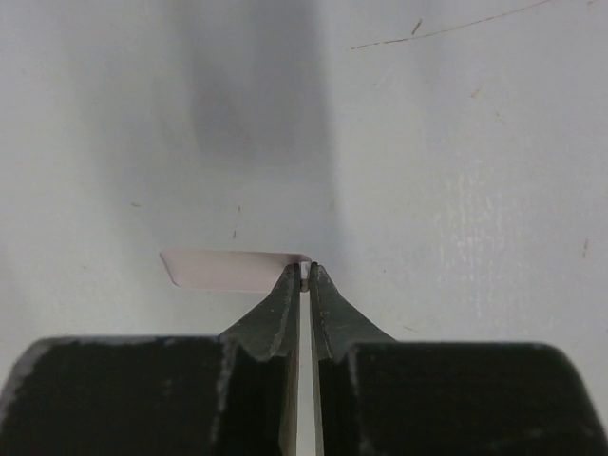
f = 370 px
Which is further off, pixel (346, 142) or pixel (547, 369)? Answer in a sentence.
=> Pixel (346, 142) is deeper.
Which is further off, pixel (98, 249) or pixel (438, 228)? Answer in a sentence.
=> Pixel (98, 249) is deeper.
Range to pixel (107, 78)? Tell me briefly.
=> 7.2 in from the camera.
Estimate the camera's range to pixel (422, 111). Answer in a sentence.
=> The camera is 6.5 in from pixel (422, 111).
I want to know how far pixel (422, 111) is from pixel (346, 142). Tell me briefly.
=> approx 1.4 in
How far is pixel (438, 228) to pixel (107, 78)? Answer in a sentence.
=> The distance is about 7.1 in.
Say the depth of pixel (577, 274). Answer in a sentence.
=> It's roughly 6.9 in from the lens.
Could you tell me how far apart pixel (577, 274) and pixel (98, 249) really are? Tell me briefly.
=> About 10.0 in apart.
